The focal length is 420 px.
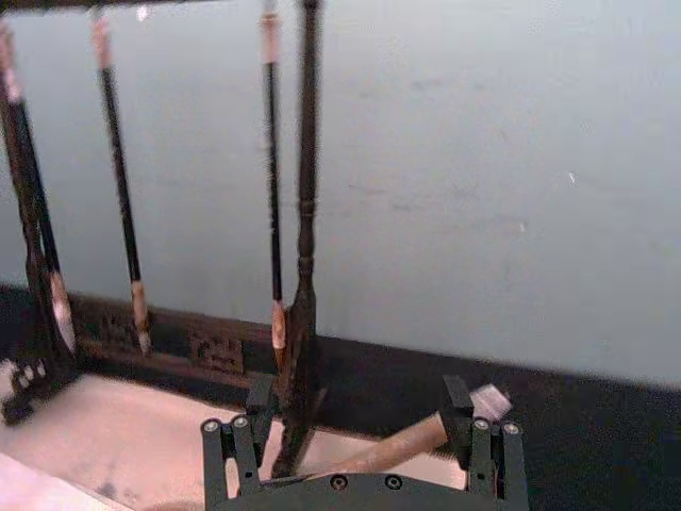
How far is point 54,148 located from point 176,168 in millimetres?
182

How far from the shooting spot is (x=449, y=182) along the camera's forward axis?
41.8 centimetres

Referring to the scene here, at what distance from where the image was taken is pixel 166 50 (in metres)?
0.453

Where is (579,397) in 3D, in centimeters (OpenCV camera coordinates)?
(23.3, 13.7, 40.1)

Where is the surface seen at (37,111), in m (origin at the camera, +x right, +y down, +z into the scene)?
(-0.381, -0.184, 0.526)

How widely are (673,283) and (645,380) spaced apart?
108 mm

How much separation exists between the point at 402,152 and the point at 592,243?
0.664ft

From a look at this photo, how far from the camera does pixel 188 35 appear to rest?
1.442 feet

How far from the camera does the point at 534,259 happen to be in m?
0.420

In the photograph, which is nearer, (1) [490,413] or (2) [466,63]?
(1) [490,413]

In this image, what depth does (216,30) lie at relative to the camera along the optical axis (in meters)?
0.430

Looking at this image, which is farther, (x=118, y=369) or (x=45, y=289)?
(x=118, y=369)

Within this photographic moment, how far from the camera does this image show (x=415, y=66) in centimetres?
39.0

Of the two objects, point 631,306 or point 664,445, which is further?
point 631,306

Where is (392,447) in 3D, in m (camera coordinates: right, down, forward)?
(0.027, 0.095, 0.206)

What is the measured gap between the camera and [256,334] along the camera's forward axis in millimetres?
318

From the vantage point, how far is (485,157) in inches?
15.76

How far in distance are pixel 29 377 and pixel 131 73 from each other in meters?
0.335

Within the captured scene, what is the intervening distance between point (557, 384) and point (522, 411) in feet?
0.201

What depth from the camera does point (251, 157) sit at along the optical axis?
46.7 centimetres

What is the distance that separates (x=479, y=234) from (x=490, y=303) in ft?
0.257

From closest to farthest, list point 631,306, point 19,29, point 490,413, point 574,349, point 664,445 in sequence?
1. point 490,413
2. point 664,445
3. point 631,306
4. point 574,349
5. point 19,29

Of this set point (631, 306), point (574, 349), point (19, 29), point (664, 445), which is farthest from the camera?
point (19, 29)
